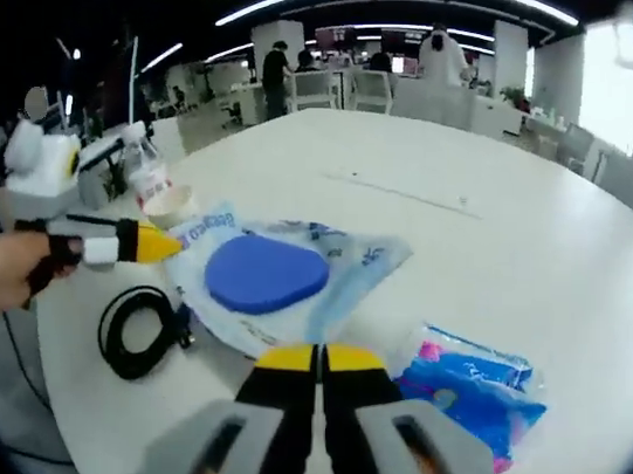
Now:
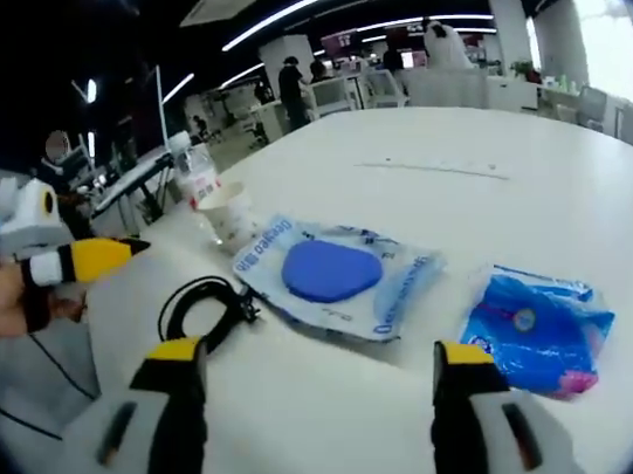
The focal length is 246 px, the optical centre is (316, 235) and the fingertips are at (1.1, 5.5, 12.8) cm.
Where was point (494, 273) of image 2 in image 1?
[426, 338]
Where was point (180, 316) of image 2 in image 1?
[119, 326]
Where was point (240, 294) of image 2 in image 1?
[176, 311]
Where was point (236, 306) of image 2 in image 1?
[172, 327]
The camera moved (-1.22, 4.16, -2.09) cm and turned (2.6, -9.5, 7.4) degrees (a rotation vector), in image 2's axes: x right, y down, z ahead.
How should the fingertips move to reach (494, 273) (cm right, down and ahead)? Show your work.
In image 1: (426, 338)
Lens distortion: too large to triangulate
Estimated depth ≈ 18.5 cm
Right of the camera ≈ 16.7 cm
Down from the camera ≈ 3.6 cm
Offset = (right, down, depth) − fingertips = (16.7, 3.6, 18.5) − (1.1, 5.5, 12.8) = (15.6, -1.9, 5.7) cm
Between the fingers? no
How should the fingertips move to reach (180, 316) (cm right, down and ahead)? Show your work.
In image 1: (119, 326)
Lens distortion: too large to triangulate
Estimated depth ≈ 24.5 cm
Right of the camera ≈ -15.9 cm
Down from the camera ≈ 9.6 cm
Offset = (right, down, depth) − fingertips = (-15.9, 9.6, 24.5) − (1.1, 5.5, 12.8) = (-17.0, 4.1, 11.7) cm
Between the fingers? no
